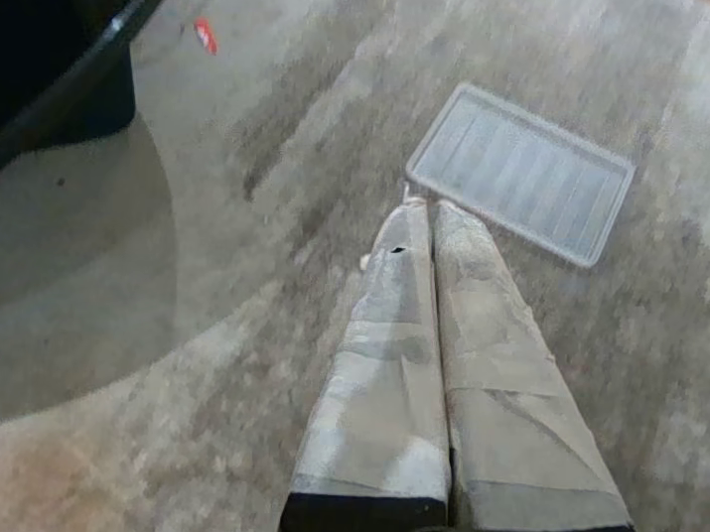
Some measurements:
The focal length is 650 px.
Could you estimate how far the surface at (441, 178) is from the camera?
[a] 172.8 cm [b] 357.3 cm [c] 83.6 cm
[c]
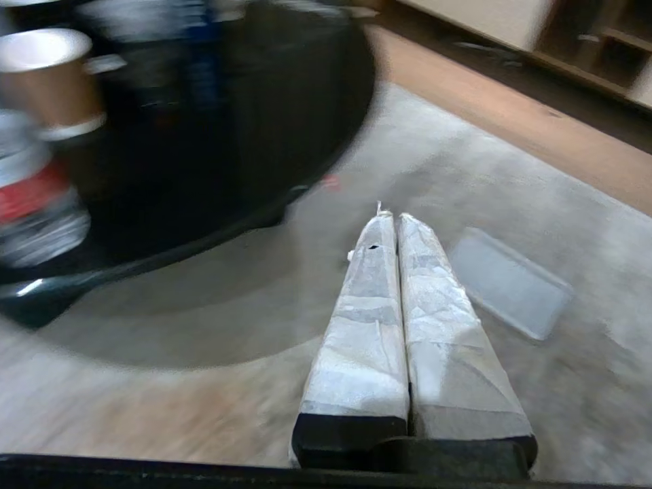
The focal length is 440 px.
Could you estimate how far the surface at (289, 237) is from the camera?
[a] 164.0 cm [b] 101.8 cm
[b]
